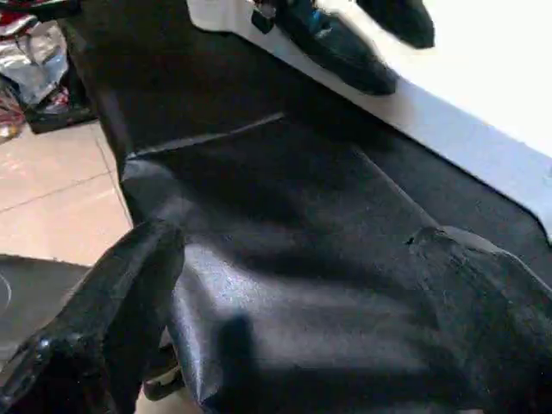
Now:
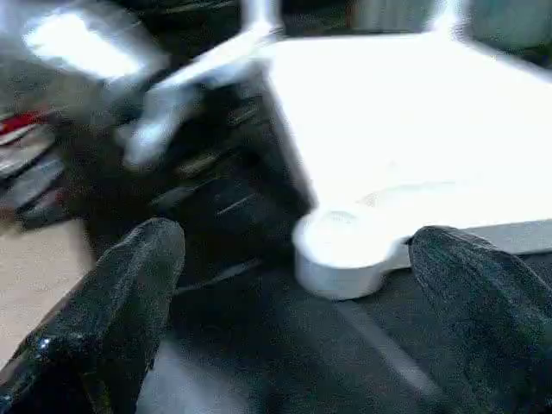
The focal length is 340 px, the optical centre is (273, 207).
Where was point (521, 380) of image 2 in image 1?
on the gripper
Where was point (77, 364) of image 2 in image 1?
on the gripper
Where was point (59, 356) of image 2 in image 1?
on the gripper
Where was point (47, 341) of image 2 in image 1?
on the gripper
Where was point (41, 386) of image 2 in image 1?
on the gripper
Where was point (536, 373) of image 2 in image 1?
on the gripper
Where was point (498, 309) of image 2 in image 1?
on the gripper
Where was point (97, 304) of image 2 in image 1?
on the gripper
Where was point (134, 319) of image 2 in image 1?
on the gripper
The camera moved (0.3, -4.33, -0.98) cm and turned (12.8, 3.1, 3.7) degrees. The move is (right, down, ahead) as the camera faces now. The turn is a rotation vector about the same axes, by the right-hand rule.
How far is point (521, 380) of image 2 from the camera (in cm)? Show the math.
In image 1: it moves with the camera, so can't triangulate
Estimated depth ≈ 5.9 cm
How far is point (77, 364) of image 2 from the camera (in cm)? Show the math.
In image 1: it moves with the camera, so can't triangulate
Estimated depth ≈ 5.3 cm
